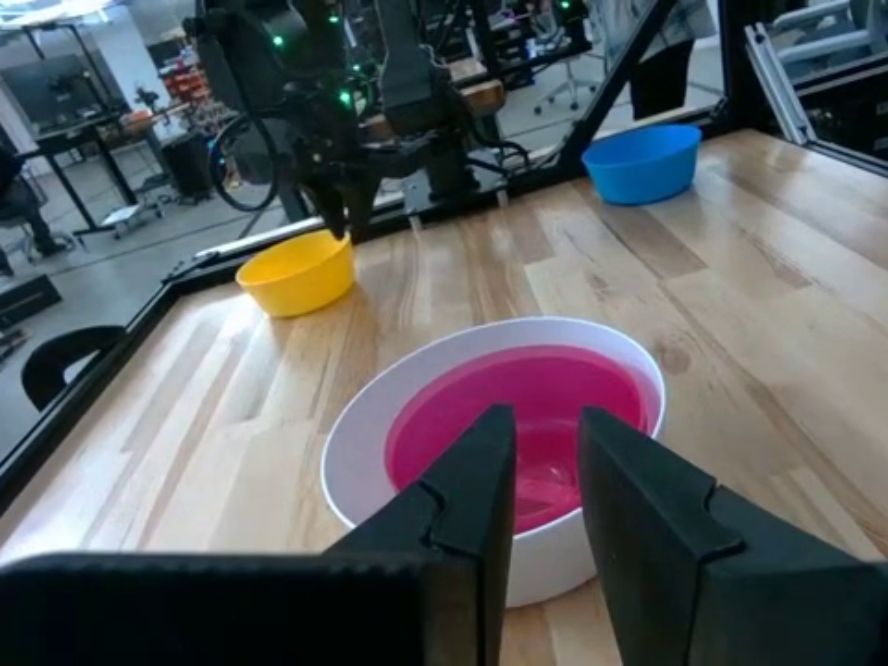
Operator: What's the sideways correction so the jaws line up with the white bowl located at (x=554, y=567)? (in centimetres) A rough figure will do. Return JSON. Count left as positive.
Robot: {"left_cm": -1}
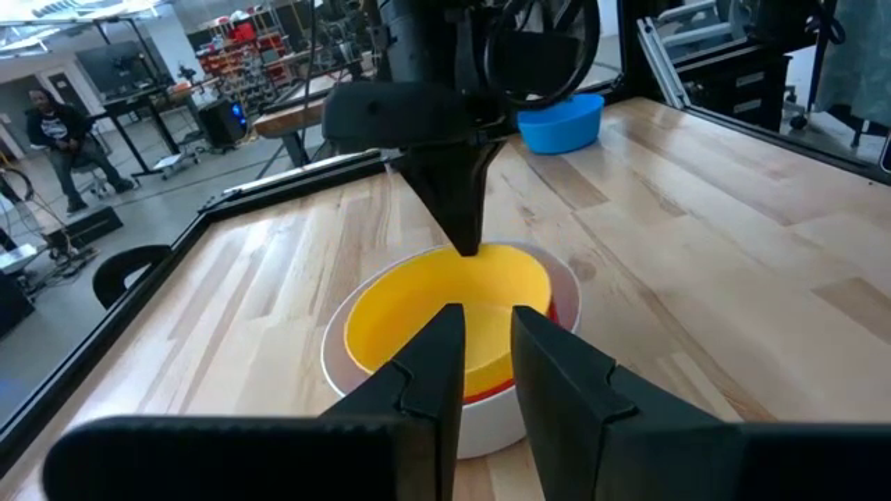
Operator: What's the sideways correction so the jaws line up with the yellow bowl located at (x=493, y=280)? (in centimetres) A rough figure will do. Return JSON. Positive means left.
Robot: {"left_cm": -2}
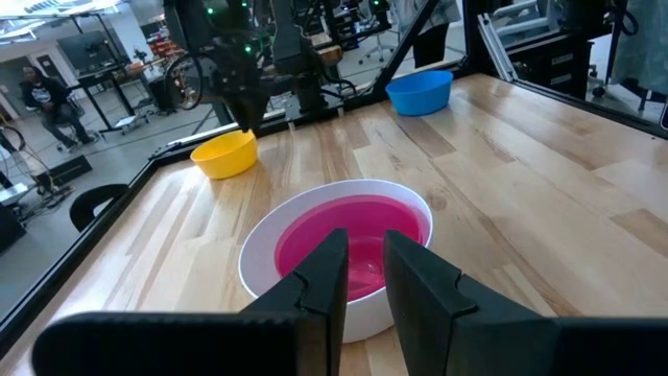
Operator: What's the sideways correction so the jaws line up with the white bowl located at (x=370, y=320)? (in centimetres) A rough figure will do. Return JSON. Positive means left.
Robot: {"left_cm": -1}
